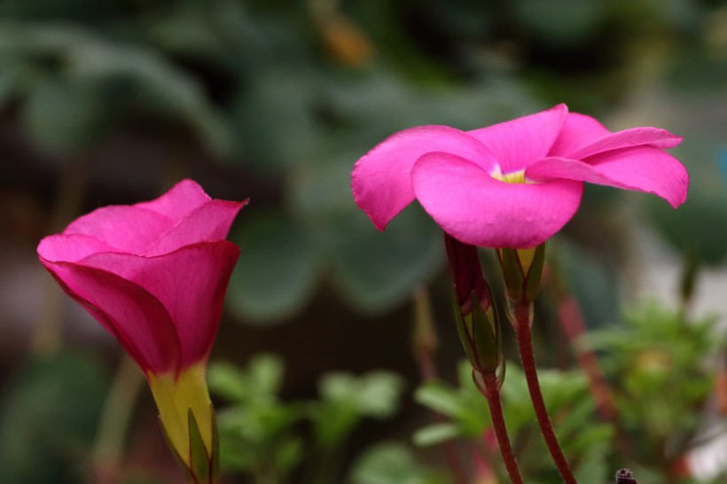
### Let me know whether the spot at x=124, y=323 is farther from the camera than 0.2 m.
No

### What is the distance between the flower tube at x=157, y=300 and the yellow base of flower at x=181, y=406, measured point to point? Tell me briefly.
They're about 0.017 m apart.

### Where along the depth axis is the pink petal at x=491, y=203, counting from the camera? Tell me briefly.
Roughly 0.111 m.

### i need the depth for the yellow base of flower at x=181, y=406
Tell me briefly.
Estimated at 0.137 m.

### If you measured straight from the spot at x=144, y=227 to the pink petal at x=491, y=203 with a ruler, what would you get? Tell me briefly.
It's about 0.047 m.

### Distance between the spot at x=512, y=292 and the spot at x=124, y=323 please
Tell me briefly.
0.043 m or so.

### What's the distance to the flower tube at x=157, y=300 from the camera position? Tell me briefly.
Roughly 0.126 m.

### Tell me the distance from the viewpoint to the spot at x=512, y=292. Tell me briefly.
It's about 0.124 m away.

